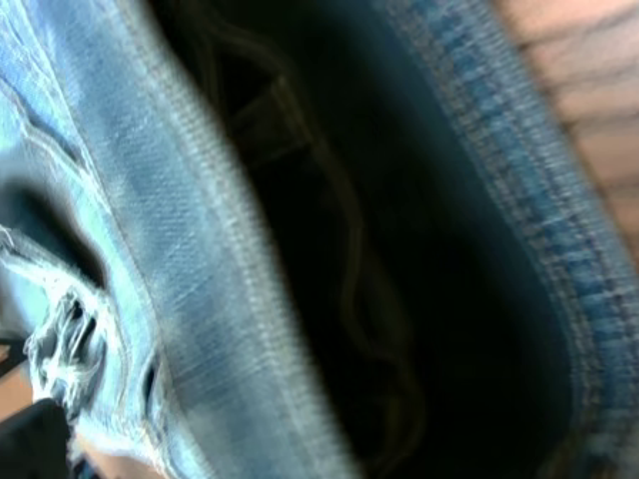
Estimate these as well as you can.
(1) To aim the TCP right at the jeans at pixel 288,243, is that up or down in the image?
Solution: Needs to go up.
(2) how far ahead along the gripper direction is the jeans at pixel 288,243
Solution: Estimated 17mm.
